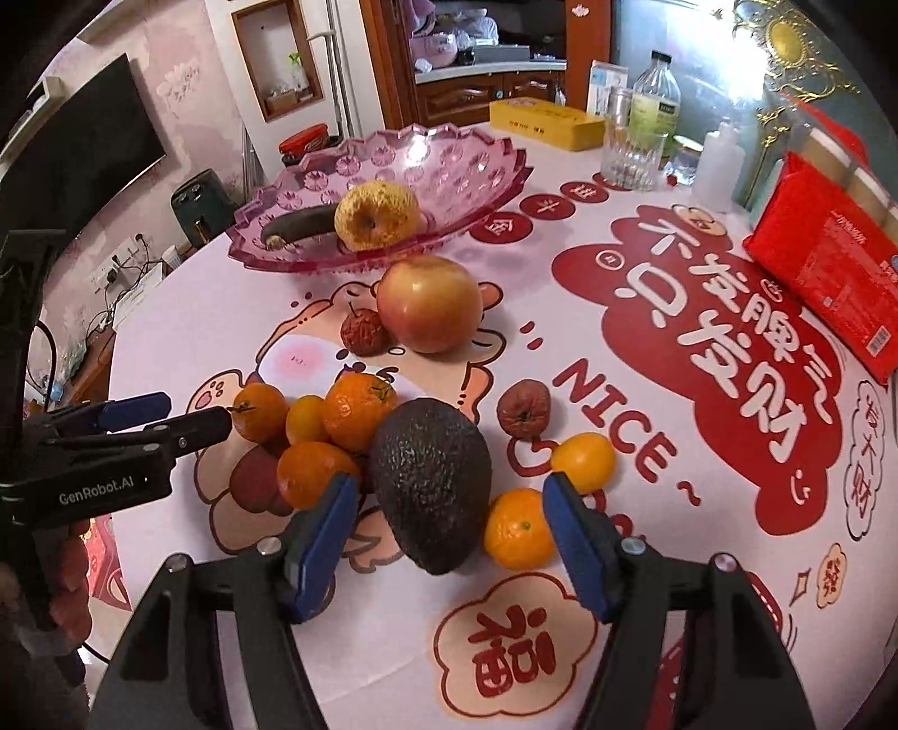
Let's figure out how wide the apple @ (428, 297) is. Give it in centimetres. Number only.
6.1
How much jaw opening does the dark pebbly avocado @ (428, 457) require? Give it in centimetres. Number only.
5.3
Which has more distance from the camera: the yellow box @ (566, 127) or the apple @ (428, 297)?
yellow box
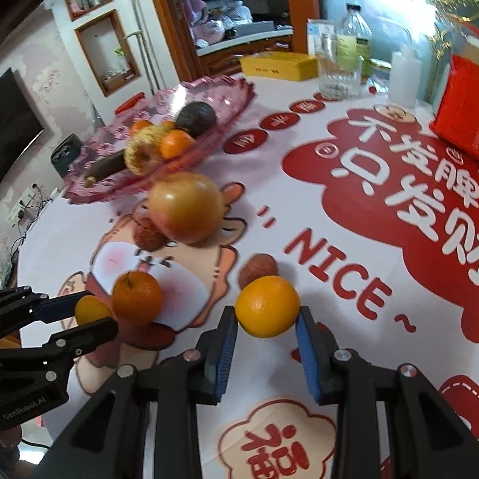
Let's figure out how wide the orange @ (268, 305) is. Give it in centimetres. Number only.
3.3
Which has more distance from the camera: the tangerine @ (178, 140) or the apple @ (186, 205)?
tangerine
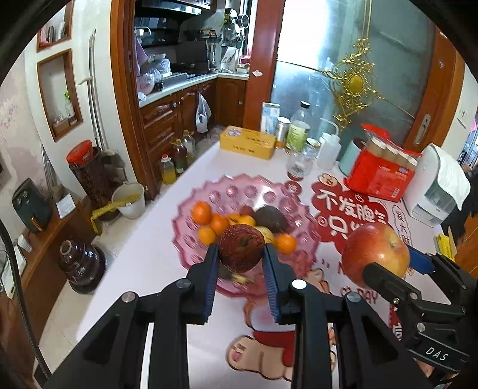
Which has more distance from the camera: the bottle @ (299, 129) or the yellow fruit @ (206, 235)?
bottle
